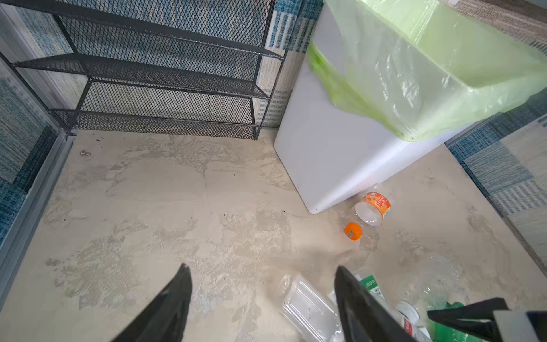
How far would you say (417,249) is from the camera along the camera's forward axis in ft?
1.450

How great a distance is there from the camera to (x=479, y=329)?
23.9cm

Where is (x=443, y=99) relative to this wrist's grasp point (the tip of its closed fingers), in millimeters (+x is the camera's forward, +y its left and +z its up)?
(81, -167, 108)

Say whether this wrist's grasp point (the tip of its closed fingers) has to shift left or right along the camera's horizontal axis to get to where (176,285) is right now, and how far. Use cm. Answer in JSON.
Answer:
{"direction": "left", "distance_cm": 3.5}

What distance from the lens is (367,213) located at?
42.6 centimetres

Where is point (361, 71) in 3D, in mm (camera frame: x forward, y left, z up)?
(226, -117, 104)

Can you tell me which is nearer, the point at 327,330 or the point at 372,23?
the point at 372,23

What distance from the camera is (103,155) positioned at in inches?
15.26

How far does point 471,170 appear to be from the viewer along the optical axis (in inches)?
26.86

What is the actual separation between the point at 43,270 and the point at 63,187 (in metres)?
0.128

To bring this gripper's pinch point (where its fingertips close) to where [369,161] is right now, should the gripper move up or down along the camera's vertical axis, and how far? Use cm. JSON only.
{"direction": "up", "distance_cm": 5.6}

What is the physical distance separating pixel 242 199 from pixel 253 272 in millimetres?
133

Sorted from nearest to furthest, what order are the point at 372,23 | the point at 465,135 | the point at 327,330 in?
1. the point at 372,23
2. the point at 327,330
3. the point at 465,135

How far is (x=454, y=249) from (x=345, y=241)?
298mm

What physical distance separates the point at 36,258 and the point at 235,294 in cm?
30.2

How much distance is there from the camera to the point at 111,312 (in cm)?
27.2

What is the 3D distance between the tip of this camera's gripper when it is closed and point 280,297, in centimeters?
28.7

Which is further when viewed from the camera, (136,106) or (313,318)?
(136,106)

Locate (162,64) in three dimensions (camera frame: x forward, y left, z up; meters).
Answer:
(0.388, 0.202, 0.191)

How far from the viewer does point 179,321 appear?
8.2cm

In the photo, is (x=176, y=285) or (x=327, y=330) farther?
(x=327, y=330)

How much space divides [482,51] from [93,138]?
0.742 metres

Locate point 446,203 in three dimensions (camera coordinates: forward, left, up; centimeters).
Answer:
(54.3, -52.3, -10.2)

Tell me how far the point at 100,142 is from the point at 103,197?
12.5 cm

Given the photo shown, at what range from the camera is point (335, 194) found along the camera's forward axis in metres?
0.339

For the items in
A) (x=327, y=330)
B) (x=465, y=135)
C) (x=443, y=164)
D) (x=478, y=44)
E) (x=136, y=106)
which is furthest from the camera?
(x=465, y=135)

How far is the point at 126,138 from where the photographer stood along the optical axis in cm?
41.9
